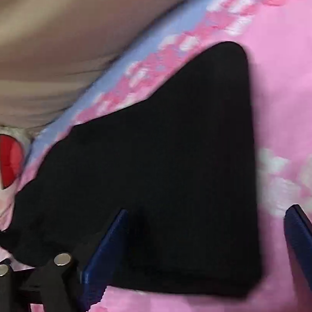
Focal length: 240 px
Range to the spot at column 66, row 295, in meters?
0.060 m.
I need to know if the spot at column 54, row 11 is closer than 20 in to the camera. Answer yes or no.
Yes.
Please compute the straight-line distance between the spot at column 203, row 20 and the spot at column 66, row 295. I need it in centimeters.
33.1 cm.
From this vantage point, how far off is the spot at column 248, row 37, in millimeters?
187 mm.
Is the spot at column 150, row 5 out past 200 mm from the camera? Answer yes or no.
Yes.
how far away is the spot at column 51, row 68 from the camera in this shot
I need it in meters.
0.510 m.
